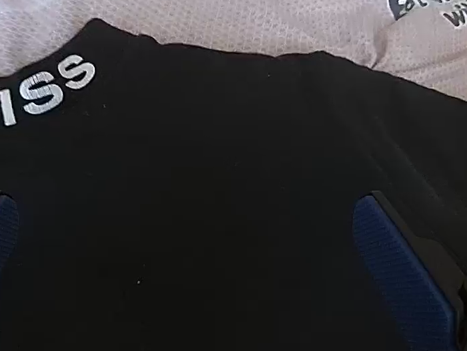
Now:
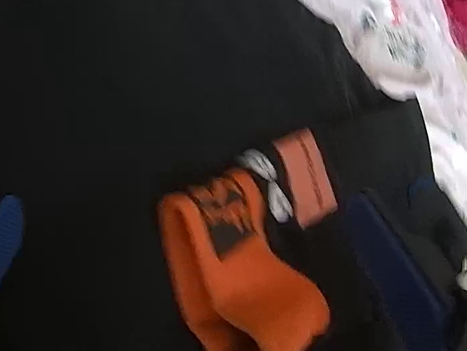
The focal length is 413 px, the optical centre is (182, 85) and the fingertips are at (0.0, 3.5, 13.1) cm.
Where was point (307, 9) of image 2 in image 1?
[271, 55]
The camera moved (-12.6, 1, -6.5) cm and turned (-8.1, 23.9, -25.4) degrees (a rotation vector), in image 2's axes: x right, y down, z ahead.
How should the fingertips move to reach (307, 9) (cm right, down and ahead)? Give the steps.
Match in image 1: (271, 55)
Lens distortion: small
With the camera's turn undone = (271, 55) rotated by (8.1, -23.9, 25.4) degrees = (119, 0)
Disparity in x = 119 - 307 = -188 px
Pixels from centre = 119 - 182 = -63 px
Depth = (focal length * move right - pixels from centre * move ahead) / disparity = (413 * (-12.6) - (-63) * (-6.5)) / (-188) = (-5203.8 - 409.5) / (-188) = -5613.3 / (-188) = 29.9 cm
Right of the camera ≈ 9.5 cm
Down from the camera ≈ -5.7 cm
Offset = (right, down, depth) - fingertips = (9.5, -5.7, 29.9) - (0.0, 3.5, 13.1) = (9.5, -9.2, 16.8) cm
Between the fingers? no
